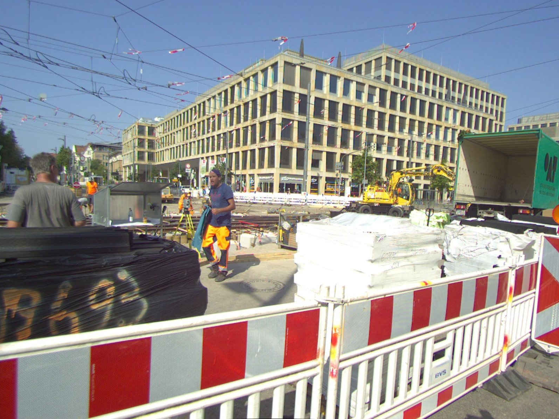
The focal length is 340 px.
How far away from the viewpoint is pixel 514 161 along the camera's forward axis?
17.4 m

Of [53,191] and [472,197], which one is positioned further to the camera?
[472,197]

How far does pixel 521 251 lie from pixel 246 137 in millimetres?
52722

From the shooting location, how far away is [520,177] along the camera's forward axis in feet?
56.7

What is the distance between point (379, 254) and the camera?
7.75ft

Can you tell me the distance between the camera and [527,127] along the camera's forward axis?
11785mm

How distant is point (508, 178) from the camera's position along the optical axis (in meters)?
17.6

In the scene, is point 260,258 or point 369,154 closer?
point 260,258

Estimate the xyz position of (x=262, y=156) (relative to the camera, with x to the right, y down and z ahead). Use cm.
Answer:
(-245, -735, 5023)

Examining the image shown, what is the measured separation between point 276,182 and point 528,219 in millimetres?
44872

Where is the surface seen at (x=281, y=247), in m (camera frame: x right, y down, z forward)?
(0.03, 0.97, 9.25)

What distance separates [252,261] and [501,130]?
10631mm

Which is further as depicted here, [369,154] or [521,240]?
[369,154]

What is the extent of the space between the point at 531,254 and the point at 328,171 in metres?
50.4

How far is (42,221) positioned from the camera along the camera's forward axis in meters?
2.96

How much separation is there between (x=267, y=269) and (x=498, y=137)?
1218 cm

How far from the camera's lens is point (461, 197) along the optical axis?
1332cm

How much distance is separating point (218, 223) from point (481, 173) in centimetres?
1439

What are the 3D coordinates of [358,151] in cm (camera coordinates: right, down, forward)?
(1280, -912, 5650)

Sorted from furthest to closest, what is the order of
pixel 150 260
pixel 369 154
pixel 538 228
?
pixel 369 154
pixel 150 260
pixel 538 228

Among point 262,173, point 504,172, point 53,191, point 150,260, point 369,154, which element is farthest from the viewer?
point 262,173

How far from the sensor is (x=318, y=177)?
52.7 meters

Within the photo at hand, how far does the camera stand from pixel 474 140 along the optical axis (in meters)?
14.9
